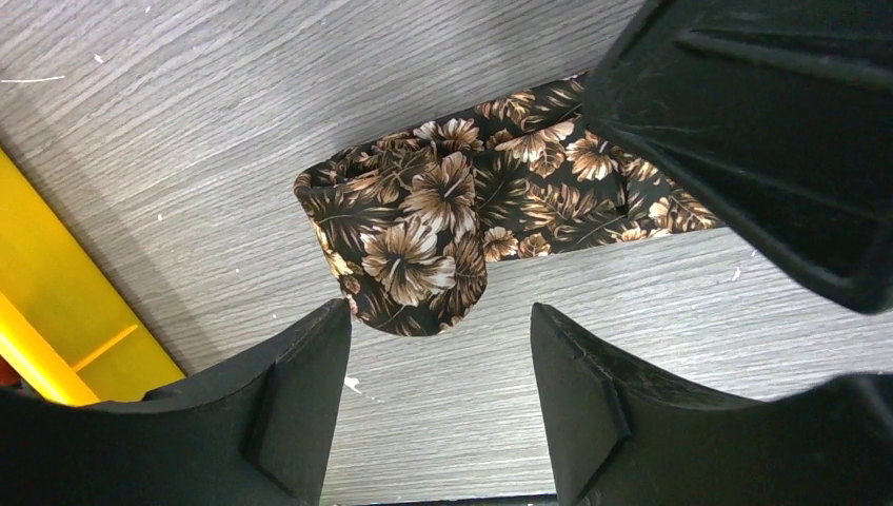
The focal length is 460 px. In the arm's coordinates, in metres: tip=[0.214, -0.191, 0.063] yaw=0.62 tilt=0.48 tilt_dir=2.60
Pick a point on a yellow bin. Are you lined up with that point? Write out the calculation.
Yellow bin: pixel (79, 347)
Going straight down, the gripper lands at: (439, 310)
Error right in the picture: about -0.186 m
Error up in the picture: about -0.054 m
Picture right, in the arm's axes = (cos(yaw), sin(yaw)) = (cos(0.62), sin(0.62)) = (0.814, 0.581)
Picture up, in the arm's axes = (-sin(yaw), cos(yaw)) = (-0.581, 0.814)
Move = error right * picture right + error up * picture up = -0.186 * (0.814, 0.581) + (-0.054) * (-0.581, 0.814) = (-0.120, -0.152) m
Goal = tip + move = (0.214, -0.191) + (-0.120, -0.152) = (0.094, -0.343) m
Length of the move = sqrt((-0.120)^2 + (-0.152)^2) = 0.194 m
Lined up (within 0.02 m)? 0.194 >= 0.02, so no
